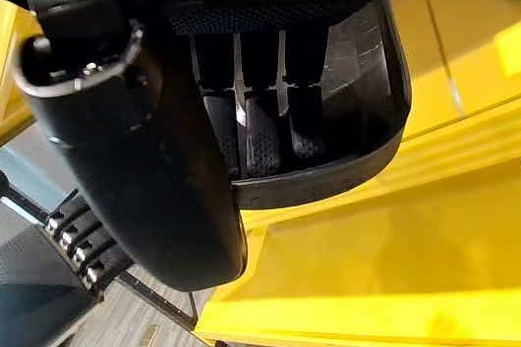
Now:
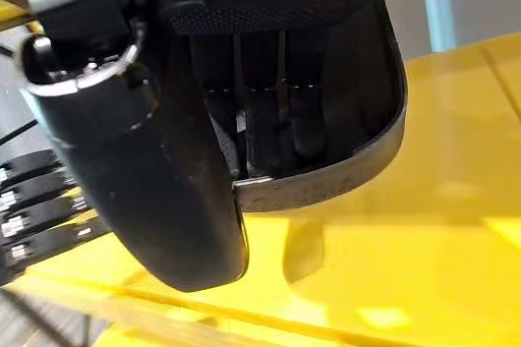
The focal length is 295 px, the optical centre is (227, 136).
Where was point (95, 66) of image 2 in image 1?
on the gripper
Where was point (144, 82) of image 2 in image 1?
on the gripper
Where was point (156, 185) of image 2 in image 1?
on the gripper
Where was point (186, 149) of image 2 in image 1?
on the gripper
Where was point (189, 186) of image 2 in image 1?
on the gripper
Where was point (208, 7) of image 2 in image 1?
on the gripper
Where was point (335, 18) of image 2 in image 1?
on the gripper
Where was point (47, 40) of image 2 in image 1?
on the gripper
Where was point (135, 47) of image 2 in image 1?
on the gripper
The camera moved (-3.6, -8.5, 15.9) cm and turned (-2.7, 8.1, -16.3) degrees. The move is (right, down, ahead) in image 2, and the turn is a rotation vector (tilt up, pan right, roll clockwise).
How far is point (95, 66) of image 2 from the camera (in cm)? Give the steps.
In image 1: it moves with the camera, so can't triangulate
Estimated depth ≈ 5.8 cm
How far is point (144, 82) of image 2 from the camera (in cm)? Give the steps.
In image 1: it moves with the camera, so can't triangulate
Estimated depth ≈ 5.5 cm
